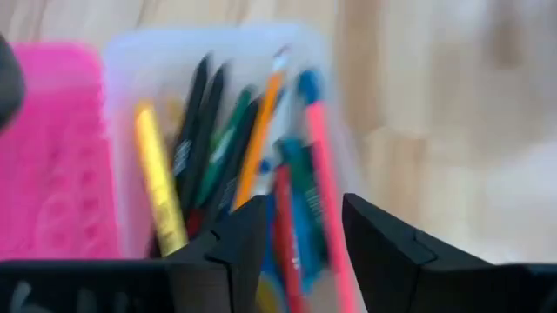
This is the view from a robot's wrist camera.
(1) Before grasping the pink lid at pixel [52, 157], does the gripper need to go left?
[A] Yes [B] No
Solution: A
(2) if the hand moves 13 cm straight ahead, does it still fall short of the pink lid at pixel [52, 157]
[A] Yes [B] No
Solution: B
